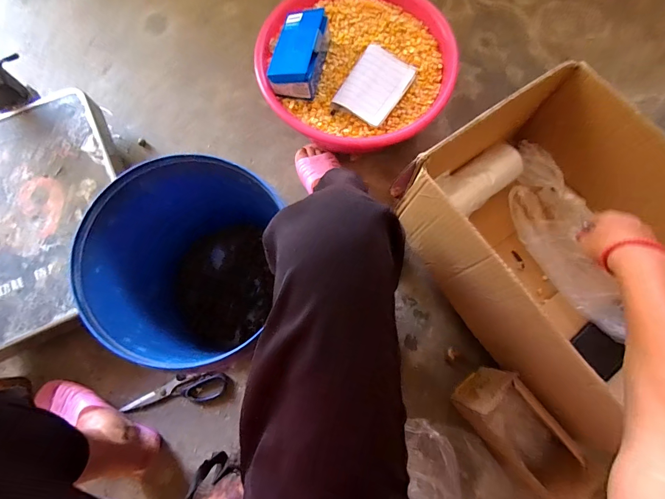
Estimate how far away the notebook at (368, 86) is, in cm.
61.5
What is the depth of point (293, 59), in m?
0.567
